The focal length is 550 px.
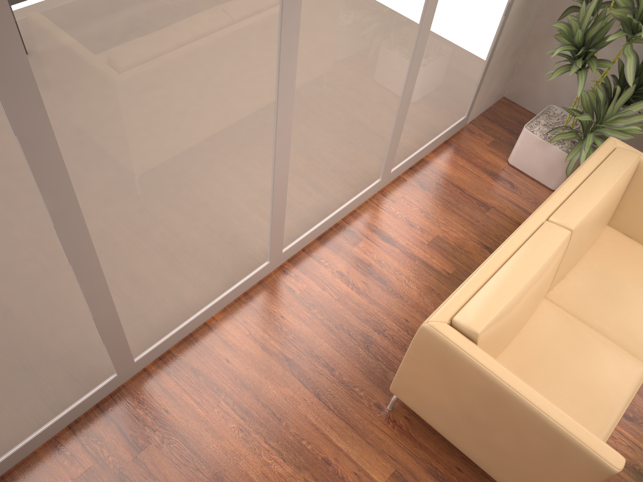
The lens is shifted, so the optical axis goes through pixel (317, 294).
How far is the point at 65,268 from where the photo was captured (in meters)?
1.96

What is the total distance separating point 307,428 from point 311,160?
1344 mm

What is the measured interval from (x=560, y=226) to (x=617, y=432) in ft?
3.84

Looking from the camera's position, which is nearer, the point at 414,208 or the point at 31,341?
the point at 31,341

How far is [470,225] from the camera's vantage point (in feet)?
12.0

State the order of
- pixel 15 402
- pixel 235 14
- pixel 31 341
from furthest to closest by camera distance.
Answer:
pixel 15 402
pixel 31 341
pixel 235 14

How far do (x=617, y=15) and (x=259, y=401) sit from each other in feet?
8.80

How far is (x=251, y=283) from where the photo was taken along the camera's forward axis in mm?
3137

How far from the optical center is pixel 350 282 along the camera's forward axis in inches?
129

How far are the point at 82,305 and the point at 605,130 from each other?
10.4ft

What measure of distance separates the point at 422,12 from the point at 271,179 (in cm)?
112

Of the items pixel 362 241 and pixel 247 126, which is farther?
pixel 362 241

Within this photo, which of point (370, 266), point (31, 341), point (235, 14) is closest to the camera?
point (235, 14)

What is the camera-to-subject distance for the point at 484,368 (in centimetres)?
211

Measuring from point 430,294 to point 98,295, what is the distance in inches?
74.3

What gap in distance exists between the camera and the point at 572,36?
124 inches

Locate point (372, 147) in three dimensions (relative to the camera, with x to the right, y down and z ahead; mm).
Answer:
(324, -863, 3251)

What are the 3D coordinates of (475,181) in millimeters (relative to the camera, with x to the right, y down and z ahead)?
(1112, -803, 3911)

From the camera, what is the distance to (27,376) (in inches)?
85.5

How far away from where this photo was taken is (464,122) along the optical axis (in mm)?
4180

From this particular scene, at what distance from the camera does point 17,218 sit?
5.50 feet

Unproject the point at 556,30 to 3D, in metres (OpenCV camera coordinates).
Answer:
(1.71, -1.90, 3.98)

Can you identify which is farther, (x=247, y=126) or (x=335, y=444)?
(x=335, y=444)
